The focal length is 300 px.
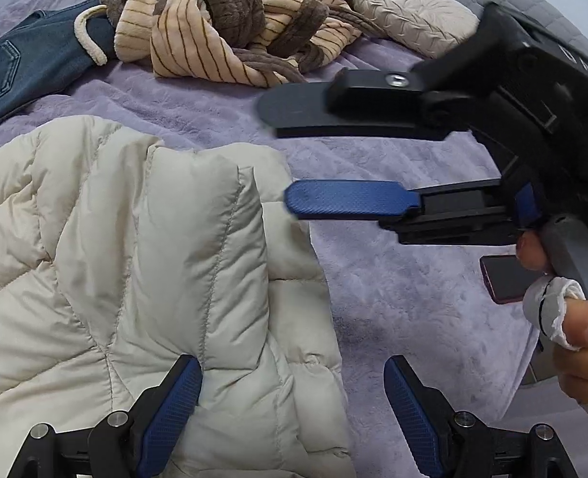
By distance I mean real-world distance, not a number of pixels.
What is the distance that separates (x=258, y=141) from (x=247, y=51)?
6.01 inches

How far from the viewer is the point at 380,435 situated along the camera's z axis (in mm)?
212

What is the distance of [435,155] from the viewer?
1.425 ft

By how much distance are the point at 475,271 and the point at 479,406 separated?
0.18 metres

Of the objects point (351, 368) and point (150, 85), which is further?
point (150, 85)

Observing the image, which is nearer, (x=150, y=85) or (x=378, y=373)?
(x=378, y=373)

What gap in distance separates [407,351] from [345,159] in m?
0.24

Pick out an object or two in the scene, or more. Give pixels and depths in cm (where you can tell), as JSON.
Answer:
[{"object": "beige cushion", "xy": [411, 15]}, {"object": "cream puffer jacket", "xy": [122, 265]}, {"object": "dark phone", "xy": [507, 279], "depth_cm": 35.3}, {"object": "lilac bed cover", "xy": [387, 299], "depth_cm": 29.5}]

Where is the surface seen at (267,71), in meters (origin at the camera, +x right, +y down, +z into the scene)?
(-0.036, -0.238, 0.368)

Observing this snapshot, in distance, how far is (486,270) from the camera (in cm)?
35.6

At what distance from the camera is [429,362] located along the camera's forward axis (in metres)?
0.27

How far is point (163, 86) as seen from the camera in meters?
0.35

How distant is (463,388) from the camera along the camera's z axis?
0.883 feet

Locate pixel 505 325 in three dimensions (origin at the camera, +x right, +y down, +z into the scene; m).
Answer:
(0.303, 0.111, 0.329)

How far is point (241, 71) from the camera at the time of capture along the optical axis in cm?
35.2

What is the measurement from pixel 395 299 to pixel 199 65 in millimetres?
385

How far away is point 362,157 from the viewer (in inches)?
14.87
